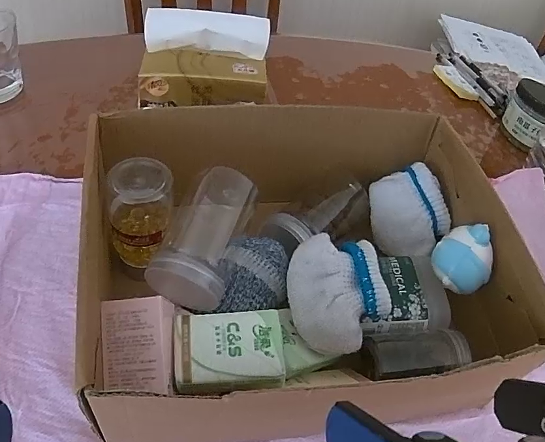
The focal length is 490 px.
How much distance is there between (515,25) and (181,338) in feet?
4.77

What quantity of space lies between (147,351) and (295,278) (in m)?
0.10

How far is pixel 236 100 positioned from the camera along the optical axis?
49.3cm

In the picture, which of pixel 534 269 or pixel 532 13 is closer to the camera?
pixel 534 269

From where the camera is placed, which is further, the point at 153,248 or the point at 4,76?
the point at 4,76

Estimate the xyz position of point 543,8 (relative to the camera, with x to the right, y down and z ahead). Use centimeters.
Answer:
(85.9, -66.9, 122.6)

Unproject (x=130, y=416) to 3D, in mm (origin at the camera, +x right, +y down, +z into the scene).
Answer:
(-68, 95, 216)

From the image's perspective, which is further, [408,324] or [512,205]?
[512,205]

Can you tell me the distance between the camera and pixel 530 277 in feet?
0.98

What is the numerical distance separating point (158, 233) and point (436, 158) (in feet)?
0.81

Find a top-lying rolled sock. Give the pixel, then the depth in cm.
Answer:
(329,296), 29.9 cm

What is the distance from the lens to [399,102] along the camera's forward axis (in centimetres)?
60.4

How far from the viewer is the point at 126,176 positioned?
30.8 cm

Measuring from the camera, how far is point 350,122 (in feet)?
1.25

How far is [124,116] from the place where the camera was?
333 millimetres

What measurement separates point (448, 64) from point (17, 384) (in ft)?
2.32

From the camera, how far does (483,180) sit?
0.35 m

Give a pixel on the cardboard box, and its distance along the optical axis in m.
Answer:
(241, 413), 0.227 m

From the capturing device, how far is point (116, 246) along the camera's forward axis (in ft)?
1.10
